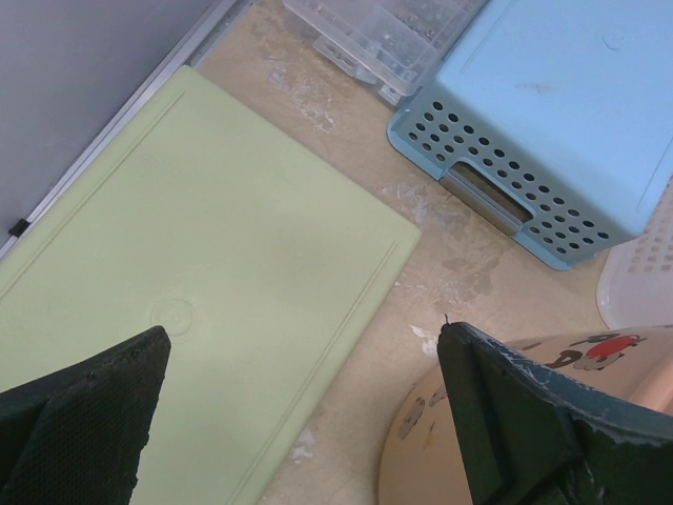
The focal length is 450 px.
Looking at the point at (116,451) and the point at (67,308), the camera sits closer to the point at (116,451).
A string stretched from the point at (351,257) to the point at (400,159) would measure 15 cm.
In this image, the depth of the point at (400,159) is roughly 39 cm.
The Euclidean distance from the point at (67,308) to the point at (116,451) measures 16 cm.
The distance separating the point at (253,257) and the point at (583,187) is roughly 24 cm.
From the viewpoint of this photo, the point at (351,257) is 28 cm away.
